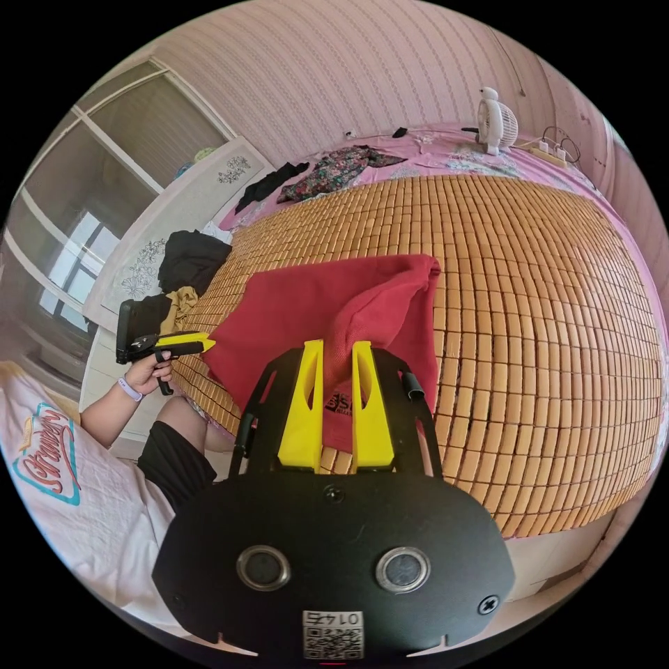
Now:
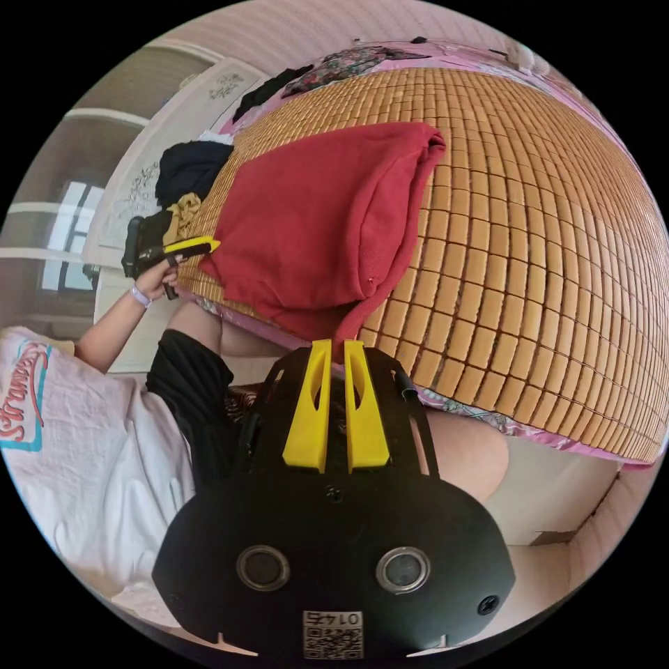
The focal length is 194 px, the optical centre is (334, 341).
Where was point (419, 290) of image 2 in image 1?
hidden
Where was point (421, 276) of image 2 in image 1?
hidden
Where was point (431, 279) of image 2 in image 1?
hidden
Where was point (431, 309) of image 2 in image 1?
hidden
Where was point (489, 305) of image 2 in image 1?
hidden
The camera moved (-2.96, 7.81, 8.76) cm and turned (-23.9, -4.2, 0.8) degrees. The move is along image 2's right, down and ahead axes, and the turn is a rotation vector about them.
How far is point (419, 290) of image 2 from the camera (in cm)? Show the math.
Same point in image 1: hidden, so can't triangulate
Estimated depth ~ 18.3 cm
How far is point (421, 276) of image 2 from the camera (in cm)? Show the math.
Same point in image 1: hidden, so can't triangulate
Estimated depth ~ 18.1 cm
